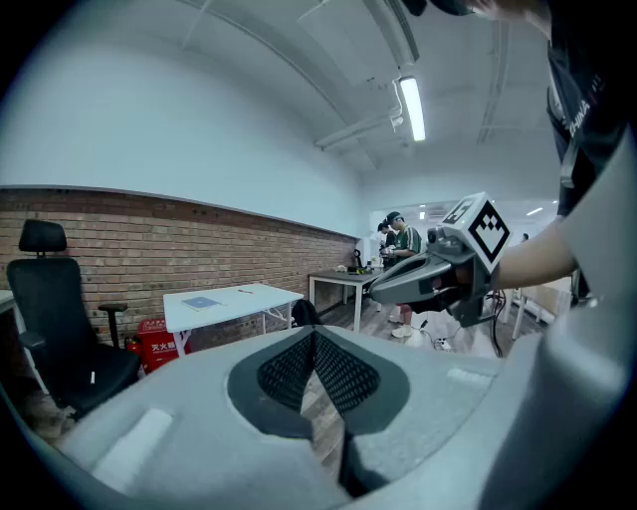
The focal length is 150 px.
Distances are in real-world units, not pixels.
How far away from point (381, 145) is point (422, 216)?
1.87 m

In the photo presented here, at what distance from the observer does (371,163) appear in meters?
3.14

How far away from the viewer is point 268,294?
3.405 ft

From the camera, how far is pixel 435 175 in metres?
2.53

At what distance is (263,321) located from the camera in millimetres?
1298

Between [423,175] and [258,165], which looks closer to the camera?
[258,165]

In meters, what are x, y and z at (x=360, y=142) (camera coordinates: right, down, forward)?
(0.893, -2.123, 2.494)

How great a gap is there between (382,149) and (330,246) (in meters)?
2.52

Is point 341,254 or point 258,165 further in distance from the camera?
point 341,254

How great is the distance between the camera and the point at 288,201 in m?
1.71

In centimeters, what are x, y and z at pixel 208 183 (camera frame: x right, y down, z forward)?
(-86.1, -55.2, 101.1)

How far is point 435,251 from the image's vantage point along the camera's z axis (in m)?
0.18

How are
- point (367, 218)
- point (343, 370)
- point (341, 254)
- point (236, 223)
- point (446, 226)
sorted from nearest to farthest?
1. point (343, 370)
2. point (446, 226)
3. point (236, 223)
4. point (341, 254)
5. point (367, 218)

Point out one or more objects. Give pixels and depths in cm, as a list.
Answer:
- notebook (202, 303): 71.2 cm
- desk (238, 297): 91.6 cm

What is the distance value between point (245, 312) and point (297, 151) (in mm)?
2026

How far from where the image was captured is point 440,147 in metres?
2.36

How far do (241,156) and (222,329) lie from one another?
1.65 metres

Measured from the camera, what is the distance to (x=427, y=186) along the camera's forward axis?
266.3 cm
